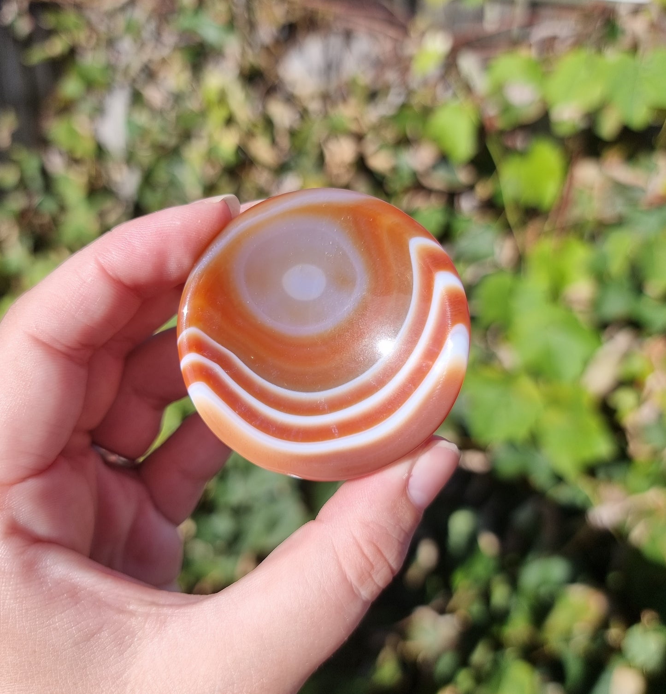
[INFO] the silver ring vs the spot at pixel (94,276) nearer camera: spot at pixel (94,276)
[INFO] the agate bowl camera distance (inches): 7.3
[INFO] viewer distance to the spot at pixel (47,533) (inches): 7.4
[INFO] camera range to the spot at pixel (476,62) (inches): 10.6
[INFO] distance camera to the spot at pixel (535,77) (inches): 9.6
[INFO] range the silver ring at (115,458) to the agate bowl at (323,335) (inches): 3.1
